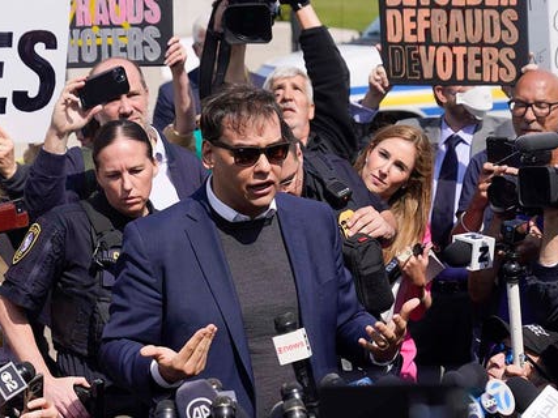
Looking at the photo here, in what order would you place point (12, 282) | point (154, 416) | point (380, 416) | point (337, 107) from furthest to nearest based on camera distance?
point (337, 107) → point (12, 282) → point (154, 416) → point (380, 416)

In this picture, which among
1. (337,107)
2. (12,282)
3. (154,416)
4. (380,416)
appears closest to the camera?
(380,416)

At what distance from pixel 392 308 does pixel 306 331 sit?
1679mm

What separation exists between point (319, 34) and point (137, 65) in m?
0.88

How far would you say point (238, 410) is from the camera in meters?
4.76

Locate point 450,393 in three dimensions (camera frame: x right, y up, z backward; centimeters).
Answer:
(35, -38, -336)

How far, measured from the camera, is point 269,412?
517 centimetres

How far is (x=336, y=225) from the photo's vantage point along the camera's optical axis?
17.8 feet

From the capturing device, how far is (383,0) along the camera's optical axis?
8.18 meters

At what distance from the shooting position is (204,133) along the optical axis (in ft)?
17.6

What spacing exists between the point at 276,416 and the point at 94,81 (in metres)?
2.69

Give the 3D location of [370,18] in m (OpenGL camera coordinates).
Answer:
(1.35, 2.81, -23.92)

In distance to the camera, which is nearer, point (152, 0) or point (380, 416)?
point (380, 416)

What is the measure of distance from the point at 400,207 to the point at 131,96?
1.34 metres

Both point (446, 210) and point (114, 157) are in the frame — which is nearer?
point (114, 157)

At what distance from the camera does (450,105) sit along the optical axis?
8490mm

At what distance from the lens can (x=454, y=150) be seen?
8350mm

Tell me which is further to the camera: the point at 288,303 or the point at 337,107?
the point at 337,107

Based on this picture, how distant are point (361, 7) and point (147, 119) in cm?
1860

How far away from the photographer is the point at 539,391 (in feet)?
17.8

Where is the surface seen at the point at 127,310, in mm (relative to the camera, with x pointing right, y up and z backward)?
(-485, -324, -5168)

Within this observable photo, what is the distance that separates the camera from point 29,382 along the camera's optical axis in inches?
225

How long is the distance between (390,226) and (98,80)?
1.43 metres
